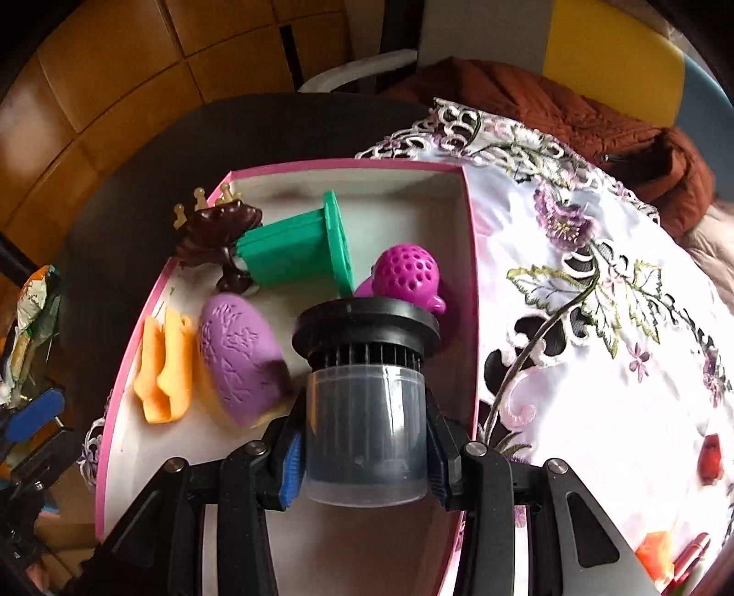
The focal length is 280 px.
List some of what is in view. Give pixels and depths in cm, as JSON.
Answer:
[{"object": "black-capped grey cylinder", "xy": [365, 404], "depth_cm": 8.3}, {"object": "magenta knob", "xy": [406, 275], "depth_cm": 11.1}, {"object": "orange clip", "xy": [165, 367], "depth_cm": 12.3}, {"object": "pink-rimmed box", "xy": [473, 257], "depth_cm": 12.7}, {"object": "flowered white cloth", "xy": [597, 344], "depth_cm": 12.8}, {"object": "brown brush", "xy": [216, 229], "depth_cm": 13.8}]

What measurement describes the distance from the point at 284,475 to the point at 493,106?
57.0 centimetres

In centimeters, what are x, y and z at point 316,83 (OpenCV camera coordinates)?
(-10.7, -51.6, 44.5)

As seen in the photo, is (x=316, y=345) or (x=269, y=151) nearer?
(x=316, y=345)

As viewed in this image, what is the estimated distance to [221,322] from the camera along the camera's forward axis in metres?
0.127

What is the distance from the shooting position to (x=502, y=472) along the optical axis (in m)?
0.064

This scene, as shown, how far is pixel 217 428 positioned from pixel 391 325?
4.45 inches

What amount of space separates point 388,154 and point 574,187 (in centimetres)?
18.7

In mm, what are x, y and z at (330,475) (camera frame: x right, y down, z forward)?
(-11, 49, 80)

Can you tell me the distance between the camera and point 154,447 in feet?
0.417

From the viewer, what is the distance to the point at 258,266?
148 mm

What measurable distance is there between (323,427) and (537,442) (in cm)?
10.6

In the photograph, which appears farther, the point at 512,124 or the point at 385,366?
the point at 512,124

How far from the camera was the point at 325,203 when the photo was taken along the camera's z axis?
0.467 ft

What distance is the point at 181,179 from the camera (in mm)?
273

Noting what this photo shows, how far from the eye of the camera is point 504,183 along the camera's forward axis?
19.2 cm

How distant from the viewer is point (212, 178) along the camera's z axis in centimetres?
25.5
